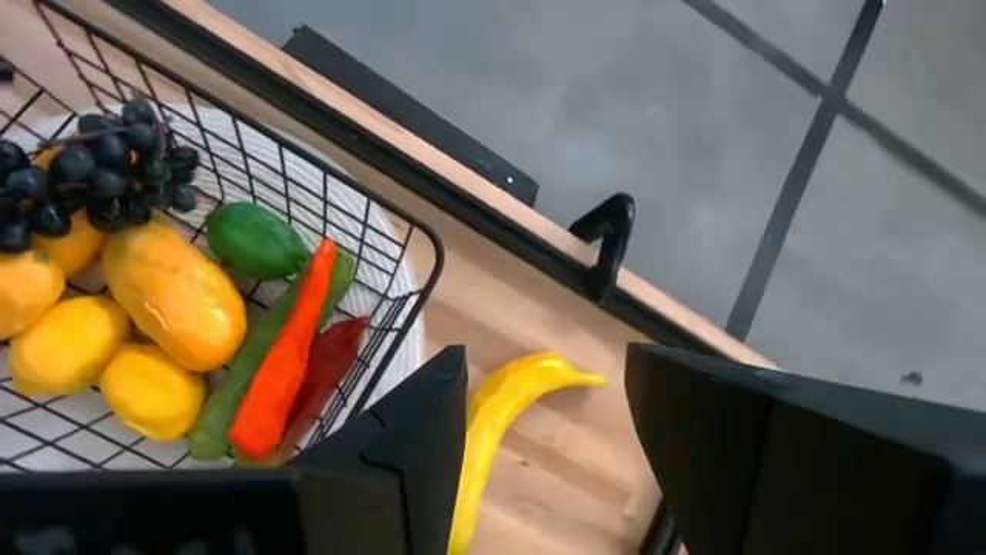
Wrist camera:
Operator: Tell me: left or right, which way does the carrot near (285, 363) have to move in this photo to be in line with the gripper?
Robot: right
Operator: If the fingertips moved straight toward the green pepper near (256, 355) and could travel 4.9 in, would they fall short of it?
Robot: yes
